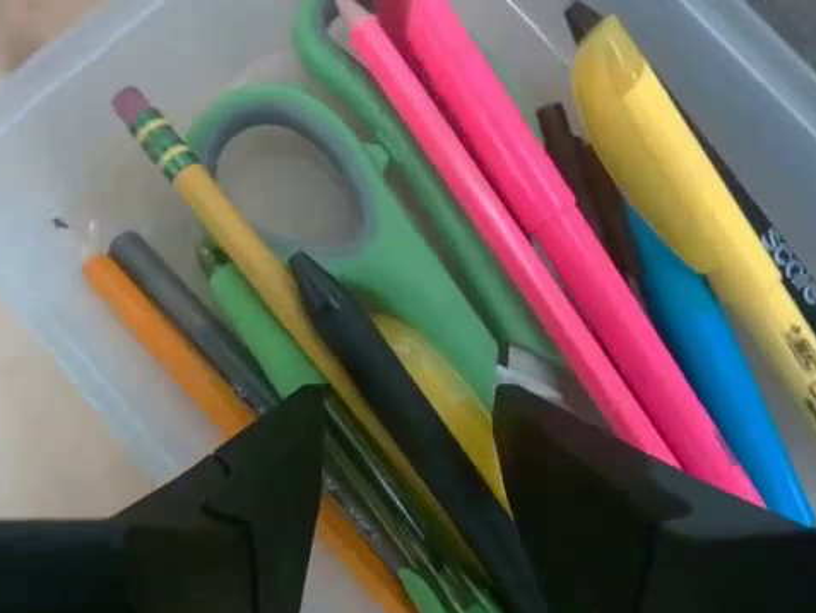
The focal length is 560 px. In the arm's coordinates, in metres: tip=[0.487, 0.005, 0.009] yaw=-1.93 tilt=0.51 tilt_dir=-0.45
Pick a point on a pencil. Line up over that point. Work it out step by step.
Pencil: at (211, 216)
Going straight down, the gripper lands at: (411, 408)
Gap right in the picture: about -0.040 m
Gap up in the picture: about 0.037 m
Picture right, in the arm's axes = (cos(yaw), sin(yaw)) = (cos(-1.93), sin(-1.93)) = (-0.352, -0.936)
Picture up, in the arm's axes = (-sin(yaw), cos(yaw)) = (0.936, -0.352)
Move = gap right * picture right + gap up * picture up = -0.040 * (-0.352, -0.936) + 0.037 * (0.936, -0.352) = (0.049, 0.024) m
Goal = tip + move = (0.487, 0.005) + (0.049, 0.024) = (0.536, 0.029) m
Distance to move = sqrt(0.049^2 + 0.024^2) = 0.055 m
Lined up before the move (within 0.02 m)? 0.055 >= 0.02, so no
